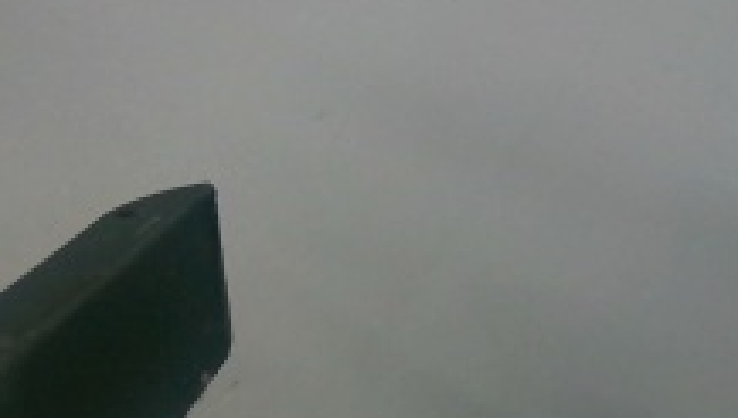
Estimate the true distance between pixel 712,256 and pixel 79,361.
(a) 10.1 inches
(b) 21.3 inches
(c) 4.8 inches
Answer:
c
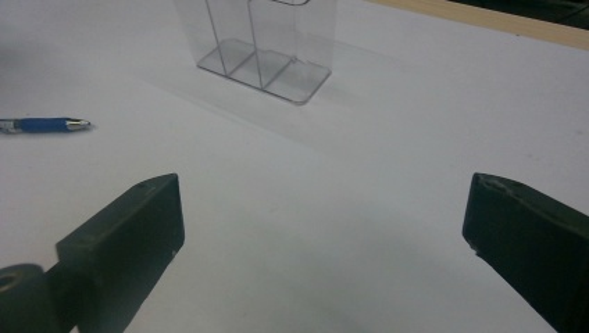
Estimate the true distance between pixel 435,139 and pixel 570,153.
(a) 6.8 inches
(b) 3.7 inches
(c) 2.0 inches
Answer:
b
